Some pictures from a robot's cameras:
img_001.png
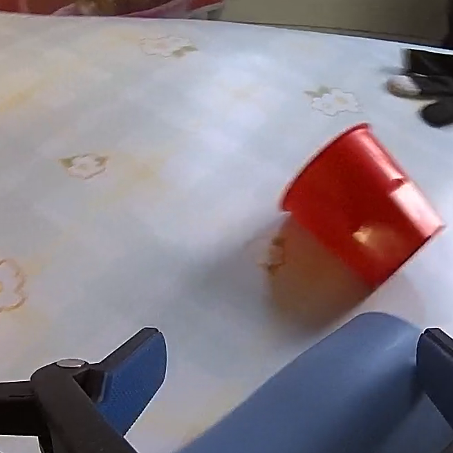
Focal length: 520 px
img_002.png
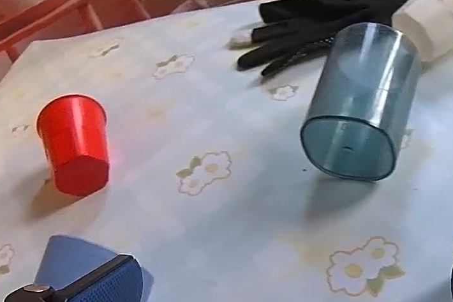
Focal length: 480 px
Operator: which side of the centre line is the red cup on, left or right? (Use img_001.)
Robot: right
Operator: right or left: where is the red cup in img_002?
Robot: left
